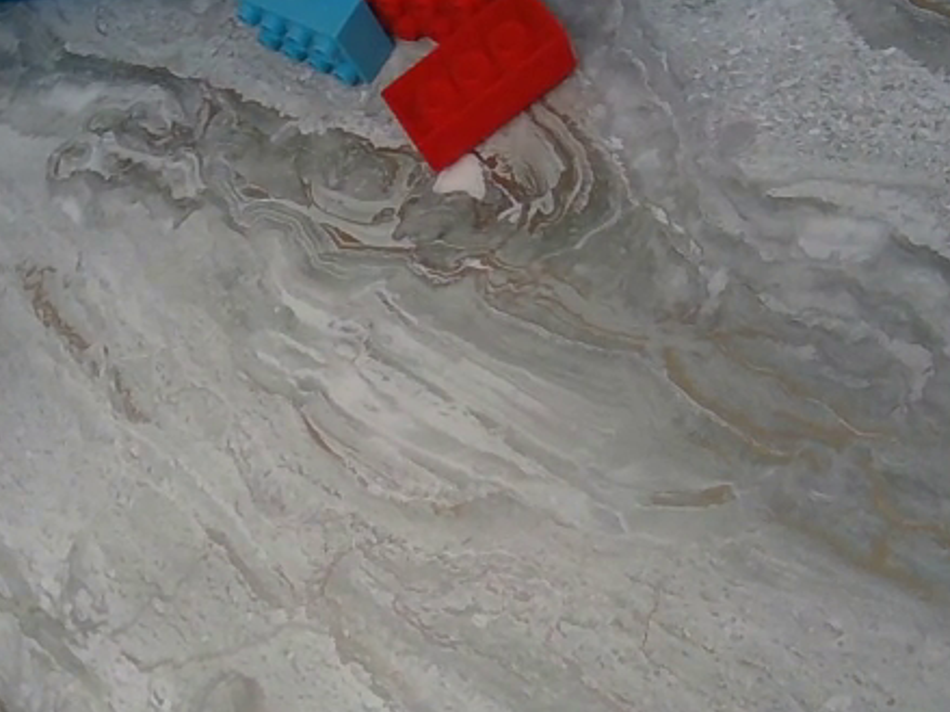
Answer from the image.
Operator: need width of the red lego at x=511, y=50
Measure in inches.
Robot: 1.4 inches
